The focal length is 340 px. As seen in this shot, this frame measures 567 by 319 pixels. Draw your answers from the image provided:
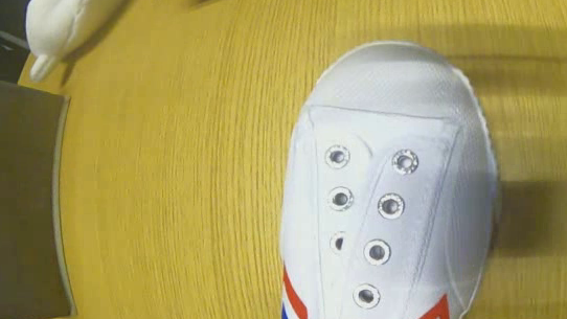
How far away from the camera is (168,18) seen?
0.273 meters

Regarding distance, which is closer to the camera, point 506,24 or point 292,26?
point 506,24

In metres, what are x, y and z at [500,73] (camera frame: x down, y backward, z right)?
(-0.051, -0.134, 0.097)

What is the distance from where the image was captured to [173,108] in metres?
0.236

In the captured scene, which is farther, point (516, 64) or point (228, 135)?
point (228, 135)

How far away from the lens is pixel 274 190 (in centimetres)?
18.1

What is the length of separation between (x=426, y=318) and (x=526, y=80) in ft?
0.425

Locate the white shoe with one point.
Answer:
[383,231]

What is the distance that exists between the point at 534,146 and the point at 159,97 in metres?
0.245

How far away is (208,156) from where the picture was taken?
20.9 centimetres

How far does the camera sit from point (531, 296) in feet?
0.355

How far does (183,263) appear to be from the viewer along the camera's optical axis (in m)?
0.210

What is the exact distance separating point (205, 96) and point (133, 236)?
0.129m

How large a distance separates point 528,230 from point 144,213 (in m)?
0.240

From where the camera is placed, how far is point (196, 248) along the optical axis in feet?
0.672

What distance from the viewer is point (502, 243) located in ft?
0.395

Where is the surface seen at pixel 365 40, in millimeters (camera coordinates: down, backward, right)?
(-75, -173, 39)
